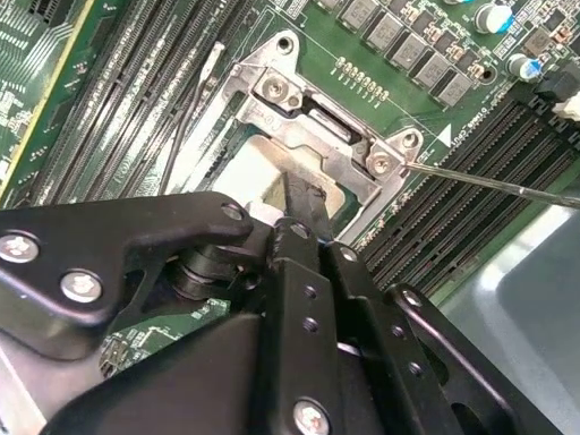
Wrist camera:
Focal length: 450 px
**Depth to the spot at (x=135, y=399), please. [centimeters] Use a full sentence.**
From where the picture was taken, the spot at (x=135, y=399) is about 5.9 cm away.

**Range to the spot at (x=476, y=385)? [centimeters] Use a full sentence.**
In camera coordinates, the spot at (x=476, y=385) has a depth of 10.1 cm.

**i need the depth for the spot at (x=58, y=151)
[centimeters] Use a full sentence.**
The spot at (x=58, y=151) sits 16.0 cm from the camera.

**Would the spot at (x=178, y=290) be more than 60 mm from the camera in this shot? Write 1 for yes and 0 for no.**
1

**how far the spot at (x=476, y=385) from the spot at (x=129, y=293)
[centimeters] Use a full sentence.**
The actual distance between the spot at (x=476, y=385) and the spot at (x=129, y=293) is close to 7.9 cm.

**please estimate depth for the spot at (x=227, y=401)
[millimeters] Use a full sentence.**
The spot at (x=227, y=401) is at a depth of 67 mm.

